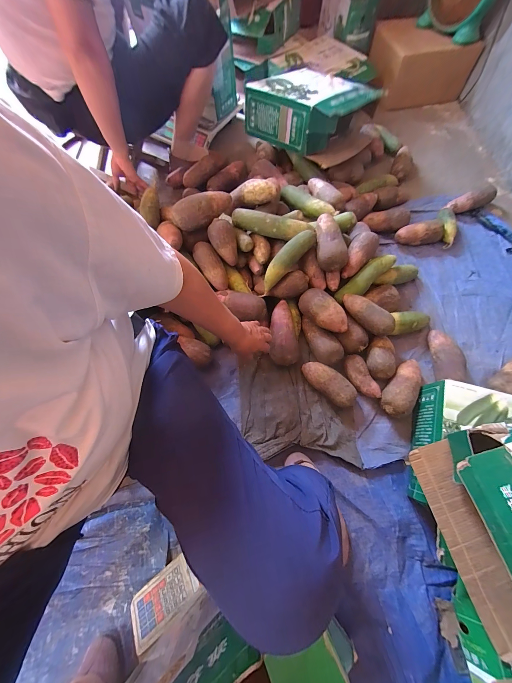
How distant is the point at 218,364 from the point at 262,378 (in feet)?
0.451

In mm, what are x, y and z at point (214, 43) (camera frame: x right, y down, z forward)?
(-120, -853, 742)

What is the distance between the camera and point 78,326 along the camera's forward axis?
0.170 metres

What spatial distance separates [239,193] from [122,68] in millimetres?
498

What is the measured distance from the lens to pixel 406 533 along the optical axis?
1.925ft

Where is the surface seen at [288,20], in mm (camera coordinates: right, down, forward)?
(135, -1342, 1083)

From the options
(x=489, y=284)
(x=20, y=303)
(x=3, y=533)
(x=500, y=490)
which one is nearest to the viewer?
(x=20, y=303)

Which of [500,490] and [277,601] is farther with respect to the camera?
[500,490]

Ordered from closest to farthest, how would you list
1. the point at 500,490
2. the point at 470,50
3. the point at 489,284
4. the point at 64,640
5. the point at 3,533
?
1. the point at 3,533
2. the point at 500,490
3. the point at 64,640
4. the point at 489,284
5. the point at 470,50

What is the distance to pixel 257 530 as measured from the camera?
24.0cm

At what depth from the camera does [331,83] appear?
811 mm

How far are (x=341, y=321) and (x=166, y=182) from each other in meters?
0.884

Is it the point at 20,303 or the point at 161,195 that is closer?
the point at 20,303

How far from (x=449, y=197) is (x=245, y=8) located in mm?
1075

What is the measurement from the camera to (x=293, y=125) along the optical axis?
2.664 feet

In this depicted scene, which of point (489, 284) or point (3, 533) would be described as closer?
point (3, 533)

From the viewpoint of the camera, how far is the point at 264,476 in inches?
10.69

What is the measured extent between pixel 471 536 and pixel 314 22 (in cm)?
223.1

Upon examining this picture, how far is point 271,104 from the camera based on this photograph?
0.822 meters

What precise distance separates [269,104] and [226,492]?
1.074m

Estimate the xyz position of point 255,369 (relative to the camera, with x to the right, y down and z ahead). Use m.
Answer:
(-0.001, 0.081, 0.754)

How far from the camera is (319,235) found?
69.2 cm

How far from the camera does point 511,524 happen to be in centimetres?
37.5
